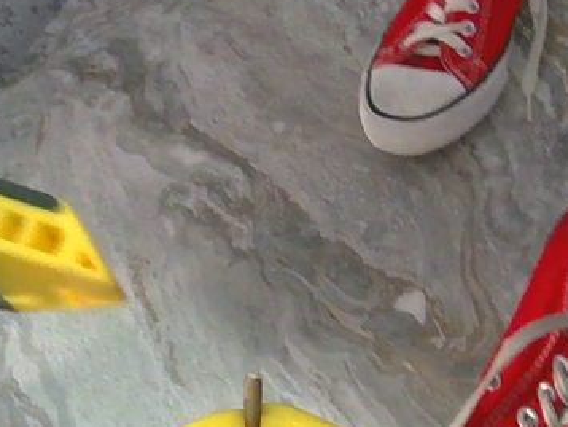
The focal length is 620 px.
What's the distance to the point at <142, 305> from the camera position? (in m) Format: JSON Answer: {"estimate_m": 0.463}
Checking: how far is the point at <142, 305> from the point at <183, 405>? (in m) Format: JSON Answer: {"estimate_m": 0.087}
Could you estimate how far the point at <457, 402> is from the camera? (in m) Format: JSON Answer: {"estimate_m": 0.350}
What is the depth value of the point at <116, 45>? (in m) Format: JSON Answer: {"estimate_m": 0.615}
